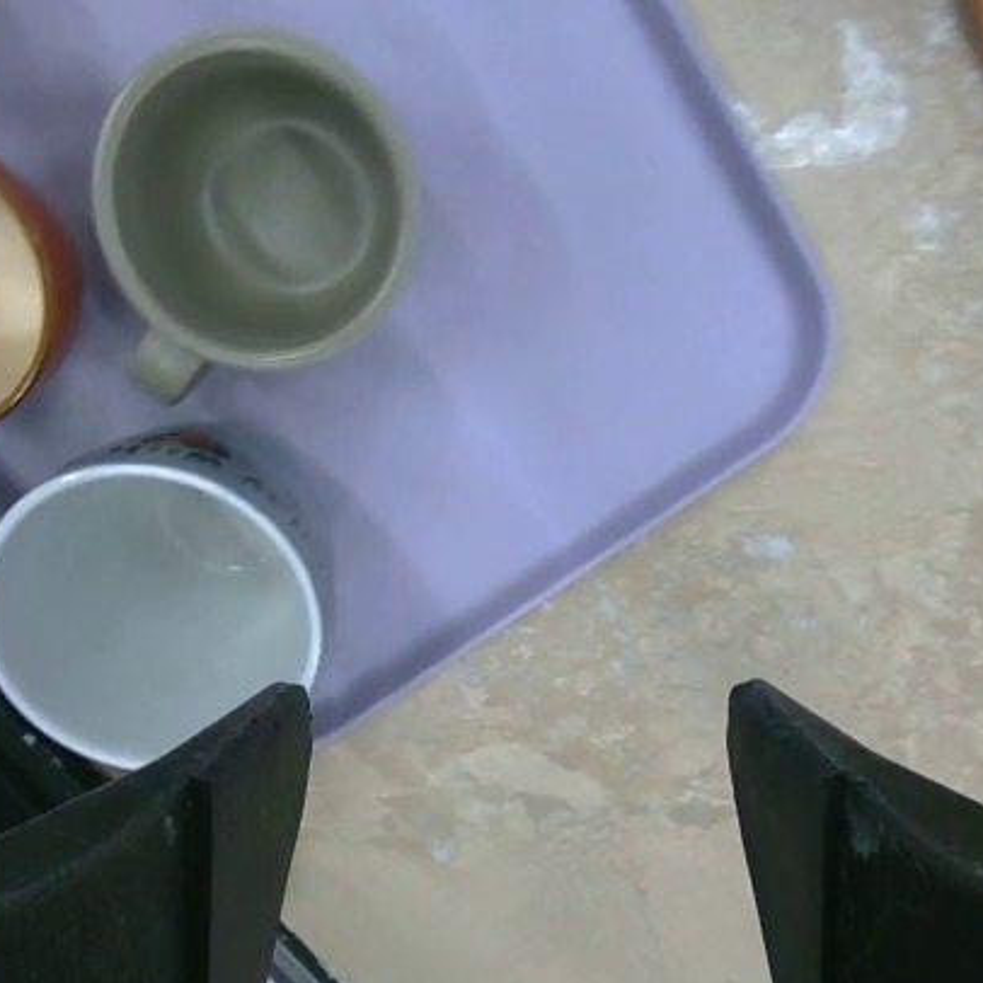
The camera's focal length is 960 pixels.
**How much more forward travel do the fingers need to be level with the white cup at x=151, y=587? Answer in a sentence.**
The remaining forward travel before the fingers are even with the white cup at x=151, y=587 is 78 mm.

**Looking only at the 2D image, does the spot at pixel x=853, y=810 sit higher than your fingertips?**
No.

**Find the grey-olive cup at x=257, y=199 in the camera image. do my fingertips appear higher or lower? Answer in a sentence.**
The fingertips are lower in the camera image.

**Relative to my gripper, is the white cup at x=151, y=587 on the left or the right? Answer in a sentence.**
Measured against the claw, the white cup at x=151, y=587 lies left.

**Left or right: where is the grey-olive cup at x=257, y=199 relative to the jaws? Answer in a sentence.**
Relative to my fingers, the grey-olive cup at x=257, y=199 is on my left.

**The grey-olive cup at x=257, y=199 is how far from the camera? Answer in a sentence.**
The grey-olive cup at x=257, y=199 is at a depth of 239 mm.

